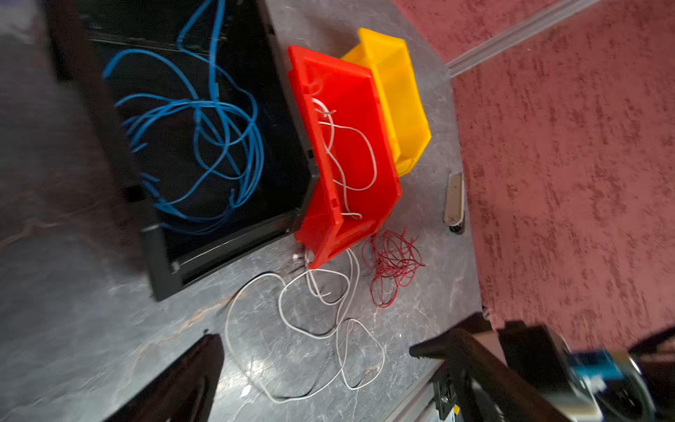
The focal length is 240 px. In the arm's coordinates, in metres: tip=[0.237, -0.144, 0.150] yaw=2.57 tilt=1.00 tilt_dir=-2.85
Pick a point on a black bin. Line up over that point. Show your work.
Black bin: at (164, 270)
Spot straight below the gripper: (211, 304)
Error right in the picture ≈ -0.045 m
Error up in the picture ≈ 0.026 m
Picture right, in the arm's axes = (cos(yaw), sin(yaw)) = (cos(2.57), sin(2.57)) = (-0.841, 0.541)
Picture up, in the arm's axes = (-sin(yaw), cos(yaw)) = (-0.541, -0.841)
Move = error right * picture right + error up * picture up = -0.045 * (-0.841, 0.541) + 0.026 * (-0.541, -0.841) = (0.024, -0.046) m
Target = tip + move = (0.237, -0.144) + (0.024, -0.046) = (0.261, -0.190) m
Length of the move = sqrt(0.024^2 + (-0.046)^2) = 0.052 m
Lined up before moving (within 0.02 m)? 0.052 >= 0.02, so no
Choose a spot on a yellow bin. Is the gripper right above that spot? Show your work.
Yellow bin: at (412, 120)
Spot straight below the gripper: (211, 304)
Error right in the picture ≈ 0.249 m
Error up in the picture ≈ 0.239 m
Picture right, in the arm's axes = (cos(yaw), sin(yaw)) = (cos(2.57), sin(2.57)) = (-0.841, 0.541)
Picture up, in the arm's axes = (-sin(yaw), cos(yaw)) = (-0.541, -0.841)
Move = error right * picture right + error up * picture up = 0.249 * (-0.841, 0.541) + 0.239 * (-0.541, -0.841) = (-0.339, -0.066) m
Target = tip + move = (0.237, -0.144) + (-0.339, -0.066) = (-0.102, -0.210) m
Length of the move = sqrt((-0.339)^2 + (-0.066)^2) = 0.345 m
Lined up (within 0.02 m)? 0.345 >= 0.02, so no
